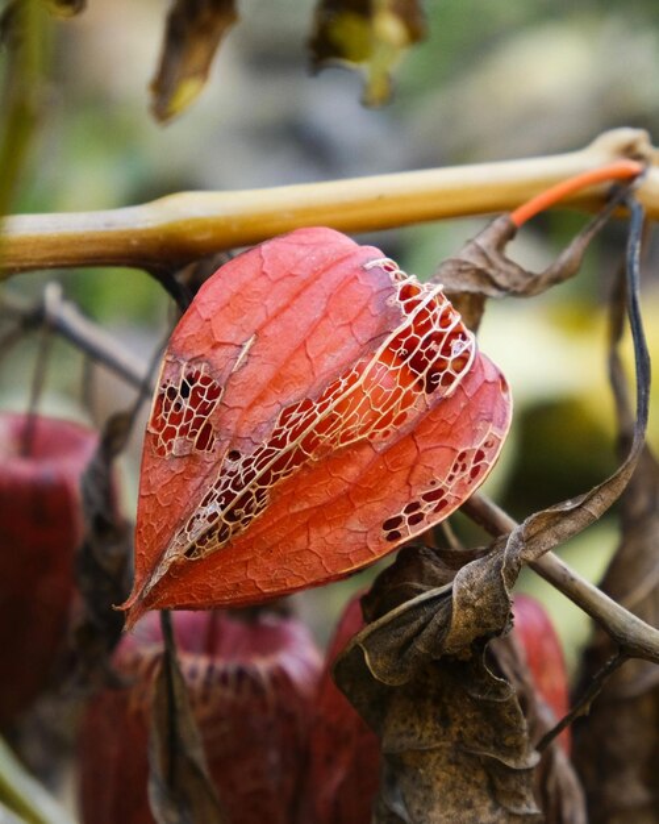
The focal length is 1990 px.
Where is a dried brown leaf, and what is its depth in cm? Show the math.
Location: (101, 557)
Edges: (86, 683), (115, 415)
Size in the image = √((115 − 86)² + (683 − 415)²) = 270 px
Physical size ≈ 3.7 cm
Distance from the camera = focal length × physical size ÷ size in the image = 1990 × 3.7 ÷ 270 = 27.3 cm
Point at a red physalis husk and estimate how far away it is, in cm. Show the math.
Location: (307, 423)
Edges: (129, 624), (437, 288)
Size in the image = √((437 − 129)² + (624 − 288)²) = 456 px
Physical size ≈ 4.9 cm
Distance from the camera = focal length × physical size ÷ size in the image = 1990 × 4.9 ÷ 456 = 21.4 cm
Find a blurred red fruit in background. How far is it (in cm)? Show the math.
Location: (225, 708)
Edges: (80, 774), (320, 664)
Size in the image = √((320 − 80)² + (774 − 664)²) = 264 px
Physical size ≈ 3.8 cm
Distance from the camera = focal length × physical size ÷ size in the image = 1990 × 3.8 ÷ 264 = 28.6 cm
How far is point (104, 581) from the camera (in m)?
0.27
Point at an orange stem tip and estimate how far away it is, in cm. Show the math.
Location: (574, 187)
Edges: (511, 215), (641, 163)
Size in the image = √((641 − 511)² + (215 − 163)²) = 140 px
Physical size ≈ 1.8 cm
Distance from the camera = focal length × physical size ÷ size in the image = 1990 × 1.8 ÷ 140 = 25.6 cm
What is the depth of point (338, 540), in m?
0.21
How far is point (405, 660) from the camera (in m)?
0.22
